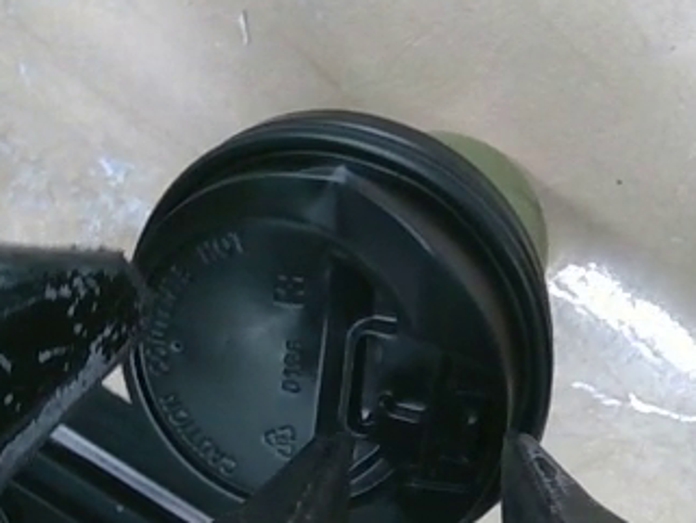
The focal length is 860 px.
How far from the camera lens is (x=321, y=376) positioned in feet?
0.52

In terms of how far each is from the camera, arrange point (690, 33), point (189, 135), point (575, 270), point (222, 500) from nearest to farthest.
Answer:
point (690, 33) < point (575, 270) < point (189, 135) < point (222, 500)

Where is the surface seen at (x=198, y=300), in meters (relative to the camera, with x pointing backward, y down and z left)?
(-0.163, 0.008, 0.028)

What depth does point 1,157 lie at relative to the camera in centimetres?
31.3

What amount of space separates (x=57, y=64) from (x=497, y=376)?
0.21 meters

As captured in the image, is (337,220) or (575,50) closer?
(337,220)

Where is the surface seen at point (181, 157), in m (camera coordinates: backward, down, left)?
(-0.290, -0.033, 0.054)

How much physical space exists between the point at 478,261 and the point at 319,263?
2.8 cm

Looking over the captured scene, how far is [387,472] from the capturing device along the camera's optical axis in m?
0.16

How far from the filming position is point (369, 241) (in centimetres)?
14.5

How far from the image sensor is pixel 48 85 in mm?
300

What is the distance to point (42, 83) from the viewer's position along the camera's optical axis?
0.984 feet

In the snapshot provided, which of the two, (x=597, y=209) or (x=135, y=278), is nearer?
(x=135, y=278)

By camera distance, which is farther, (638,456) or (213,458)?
(638,456)

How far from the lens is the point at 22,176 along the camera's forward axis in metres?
0.31

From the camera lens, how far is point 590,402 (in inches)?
10.42

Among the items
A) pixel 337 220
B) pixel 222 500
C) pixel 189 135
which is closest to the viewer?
pixel 337 220

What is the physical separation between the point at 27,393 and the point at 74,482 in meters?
0.25

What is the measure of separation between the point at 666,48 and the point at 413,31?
2.84 inches

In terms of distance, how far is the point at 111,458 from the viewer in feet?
1.10

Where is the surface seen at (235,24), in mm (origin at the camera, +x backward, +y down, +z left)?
(-273, -71, 34)

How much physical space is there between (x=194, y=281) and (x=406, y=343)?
4.2cm

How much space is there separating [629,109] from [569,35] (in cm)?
2.7
